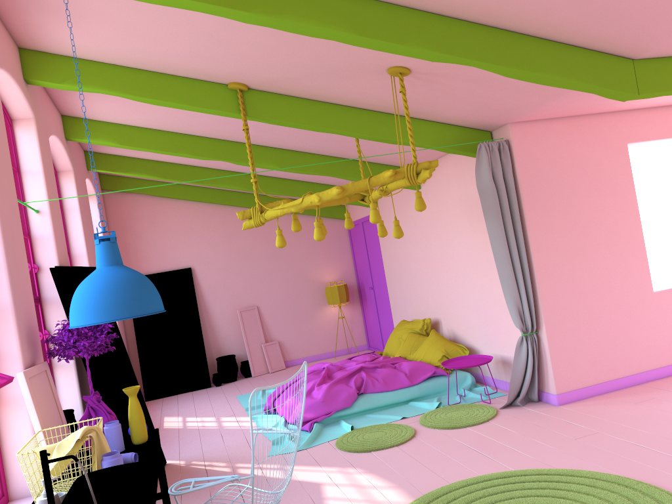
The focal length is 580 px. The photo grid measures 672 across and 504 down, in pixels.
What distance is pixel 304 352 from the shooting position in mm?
11375

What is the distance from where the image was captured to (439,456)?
5.07m

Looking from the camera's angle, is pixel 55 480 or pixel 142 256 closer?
pixel 55 480

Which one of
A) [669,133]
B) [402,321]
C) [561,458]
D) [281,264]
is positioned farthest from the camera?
[281,264]

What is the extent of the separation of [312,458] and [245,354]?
568 cm

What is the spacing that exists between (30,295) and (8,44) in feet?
7.03

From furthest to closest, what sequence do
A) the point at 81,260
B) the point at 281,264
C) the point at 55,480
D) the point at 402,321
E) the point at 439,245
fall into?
the point at 281,264 > the point at 402,321 > the point at 439,245 > the point at 81,260 > the point at 55,480

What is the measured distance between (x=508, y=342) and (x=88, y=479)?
506 cm

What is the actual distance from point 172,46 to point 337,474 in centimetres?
387

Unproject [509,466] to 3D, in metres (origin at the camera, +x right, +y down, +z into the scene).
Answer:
(1.36, 1.64, 4.57)

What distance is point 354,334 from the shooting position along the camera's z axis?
11669mm

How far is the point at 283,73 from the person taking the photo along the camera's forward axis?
515 cm

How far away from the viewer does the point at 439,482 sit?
4511mm

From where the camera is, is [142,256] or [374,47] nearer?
[374,47]

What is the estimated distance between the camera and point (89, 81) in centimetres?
521

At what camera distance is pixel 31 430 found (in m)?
3.59

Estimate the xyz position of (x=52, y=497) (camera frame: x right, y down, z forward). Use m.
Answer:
(-1.25, 1.06, 2.58)

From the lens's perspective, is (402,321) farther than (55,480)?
Yes

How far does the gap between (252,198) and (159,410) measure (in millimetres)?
4221

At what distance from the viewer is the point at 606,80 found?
14.0 ft

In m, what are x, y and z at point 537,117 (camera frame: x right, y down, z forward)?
(2.05, -1.44, 5.91)

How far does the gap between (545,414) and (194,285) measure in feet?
23.2

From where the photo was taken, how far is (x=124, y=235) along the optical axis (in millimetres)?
10610
